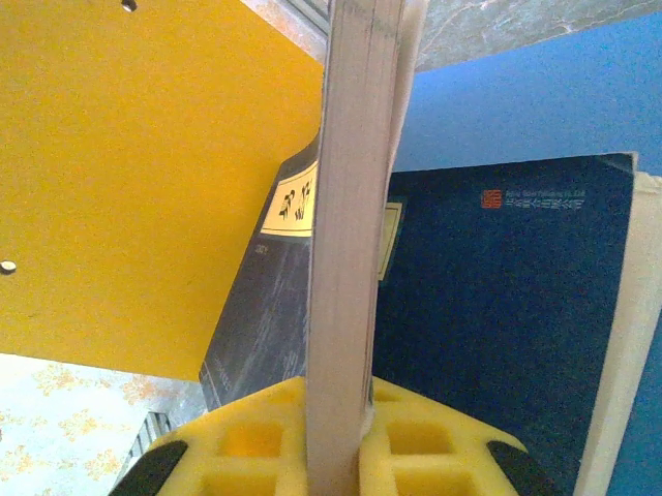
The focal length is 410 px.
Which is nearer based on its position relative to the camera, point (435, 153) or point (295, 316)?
point (295, 316)

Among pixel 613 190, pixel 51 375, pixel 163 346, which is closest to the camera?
pixel 613 190

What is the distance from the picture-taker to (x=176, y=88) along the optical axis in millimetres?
198

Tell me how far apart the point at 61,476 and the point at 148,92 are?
28.13 inches

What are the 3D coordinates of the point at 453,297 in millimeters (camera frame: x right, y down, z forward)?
(34, 15, 115)

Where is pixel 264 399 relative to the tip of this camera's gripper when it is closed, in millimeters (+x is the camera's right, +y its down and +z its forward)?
(-14, -5, -15)

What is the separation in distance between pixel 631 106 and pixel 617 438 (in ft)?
0.326

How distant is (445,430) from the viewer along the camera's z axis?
69mm

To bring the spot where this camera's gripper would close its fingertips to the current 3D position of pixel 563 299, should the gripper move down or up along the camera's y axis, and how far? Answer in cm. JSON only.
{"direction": "up", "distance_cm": 2.3}

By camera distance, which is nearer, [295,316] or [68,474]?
[295,316]

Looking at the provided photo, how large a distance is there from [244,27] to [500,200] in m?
0.172

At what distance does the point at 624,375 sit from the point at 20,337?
0.223 metres

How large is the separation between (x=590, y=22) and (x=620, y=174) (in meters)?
0.301

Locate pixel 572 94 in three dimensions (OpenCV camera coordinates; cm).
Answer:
(8.5, -5.4, 14.4)

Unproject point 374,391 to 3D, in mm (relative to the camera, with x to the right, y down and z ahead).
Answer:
(8, 30, 82)

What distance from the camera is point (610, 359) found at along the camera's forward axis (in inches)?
3.41

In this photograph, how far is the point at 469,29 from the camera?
416mm

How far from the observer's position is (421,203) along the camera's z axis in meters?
0.135

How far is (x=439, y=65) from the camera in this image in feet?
1.417

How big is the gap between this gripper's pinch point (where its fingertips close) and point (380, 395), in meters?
0.016

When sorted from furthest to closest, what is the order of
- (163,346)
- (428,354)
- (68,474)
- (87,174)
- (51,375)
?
1. (68,474)
2. (51,375)
3. (163,346)
4. (87,174)
5. (428,354)

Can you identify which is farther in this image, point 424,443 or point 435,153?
point 435,153

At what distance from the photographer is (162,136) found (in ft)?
0.648

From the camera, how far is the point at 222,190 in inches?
8.60

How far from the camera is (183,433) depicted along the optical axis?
0.217 ft

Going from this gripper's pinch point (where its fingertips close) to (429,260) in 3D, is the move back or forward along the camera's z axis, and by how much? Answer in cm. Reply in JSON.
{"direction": "forward", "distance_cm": 3.2}

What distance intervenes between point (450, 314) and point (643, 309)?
0.147 ft
